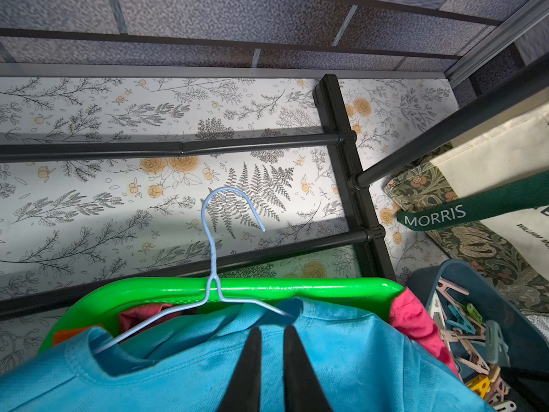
Q1. Work out how far the spot at pixel (x=114, y=39) is from the camera's viewpoint.
A. 12.9 inches
B. 7.4 inches
A1. A.

Q2. Checking: how far is the spot at pixel (x=449, y=107) from my camera right now?
A. 14.9 inches
B. 22.0 inches
C. 32.6 inches
A2. B.

Q3. Please tell me whether the blue t-shirt at pixel (x=185, y=375) or the spot at pixel (x=14, y=99) is farther from the camera.
A. the spot at pixel (x=14, y=99)
B. the blue t-shirt at pixel (x=185, y=375)
A3. A.

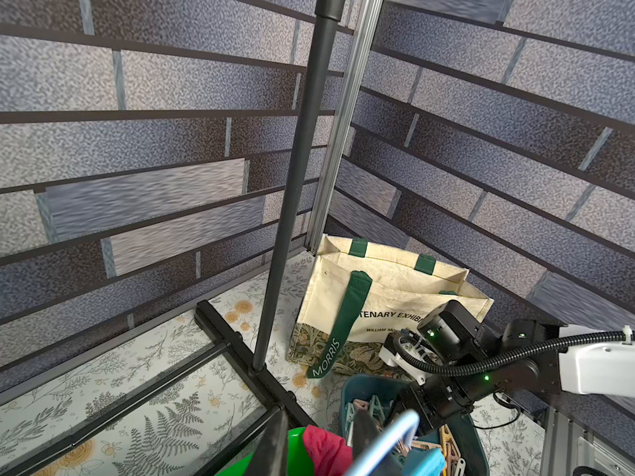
Q4. Work out how far the spot at pixel (x=49, y=427) is from the camera's viewpoint.
A. 8.6 inches
B. 17.5 inches
A4. B.

Q5. Checking: how far is the spot at pixel (x=550, y=212) from my camera right now?
A. 23.9 inches
B. 41.0 inches
A5. A.

Q6. Please tell me whether the spot at pixel (x=579, y=301) or the spot at pixel (x=363, y=57) is farther from the camera.
A. the spot at pixel (x=363, y=57)
B. the spot at pixel (x=579, y=301)
A6. A.

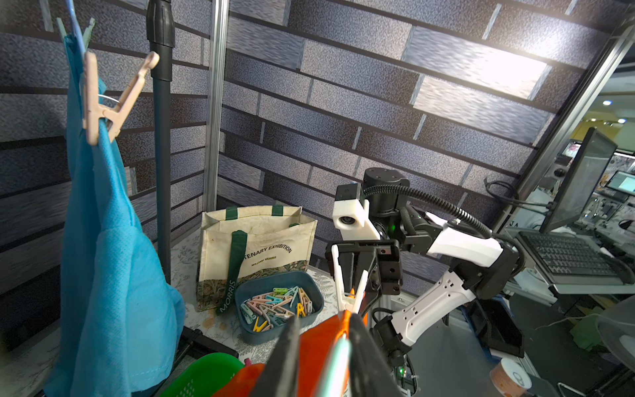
Q7. Work out how far the dark blue bin at pixel (x=247, y=330) is from the camera's viewpoint.
A. 5.2 inches
B. 10.5 inches
C. 2.6 inches
D. 21.3 inches
A7. D.

Q8. Checking: how far is the tote bag at pixel (x=254, y=247) from my camera right now?
A. 39.2 inches
B. 23.2 inches
A8. B.

Q9. Please tell me whether the spot at pixel (x=373, y=242) or the spot at pixel (x=270, y=99) is farther from the camera.
A. the spot at pixel (x=270, y=99)
B. the spot at pixel (x=373, y=242)
A9. A.

